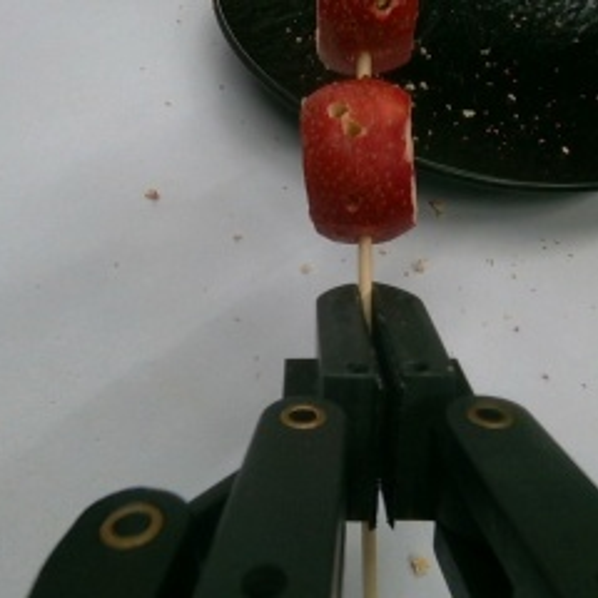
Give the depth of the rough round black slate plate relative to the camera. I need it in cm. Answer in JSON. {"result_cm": 21.9}
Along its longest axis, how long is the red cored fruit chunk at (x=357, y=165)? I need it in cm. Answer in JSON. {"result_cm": 2.5}
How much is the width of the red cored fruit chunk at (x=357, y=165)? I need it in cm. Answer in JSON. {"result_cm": 1.8}
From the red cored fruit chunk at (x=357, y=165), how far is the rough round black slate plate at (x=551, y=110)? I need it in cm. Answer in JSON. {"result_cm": 16.8}
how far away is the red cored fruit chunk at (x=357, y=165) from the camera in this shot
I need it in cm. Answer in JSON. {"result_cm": 8.8}
